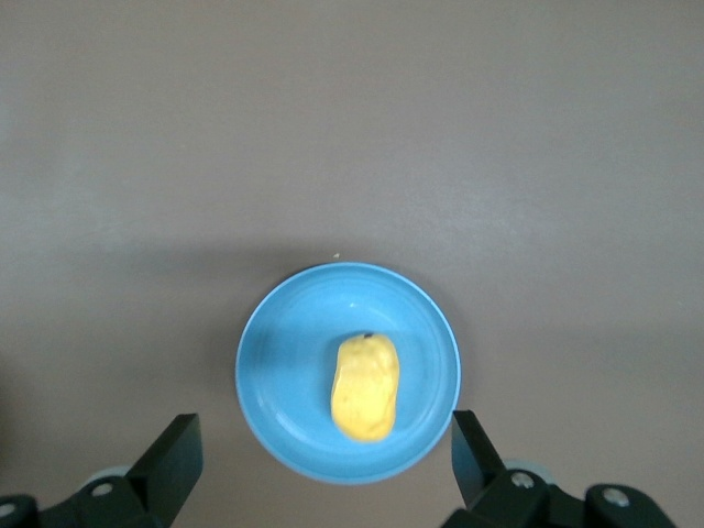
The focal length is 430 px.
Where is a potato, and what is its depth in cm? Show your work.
Position in the image: (365, 387)
Endpoints: (360, 441), (370, 334)
Apparent span = √((370 − 360)² + (441 − 334)²) = 107 px
Actual span ≈ 8.8 cm
Distance from the camera = focal length × actual span / apparent span = 430 × 8.8 / 107 = 35.4 cm
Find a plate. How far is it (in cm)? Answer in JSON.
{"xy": [287, 352], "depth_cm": 39.2}
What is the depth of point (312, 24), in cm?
38.1
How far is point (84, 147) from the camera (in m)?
0.395
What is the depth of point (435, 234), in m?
0.386
